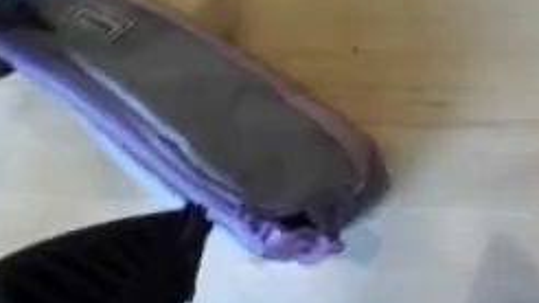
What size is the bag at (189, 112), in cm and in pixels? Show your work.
Actual span ≈ 18.4 cm
Edge pixels: (46, 19), (352, 219)
Apparent span = √((352 − 46)² + (219 − 19)²) = 366 px
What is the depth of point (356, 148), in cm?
39.4
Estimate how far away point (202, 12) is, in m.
0.473
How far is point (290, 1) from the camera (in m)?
0.452
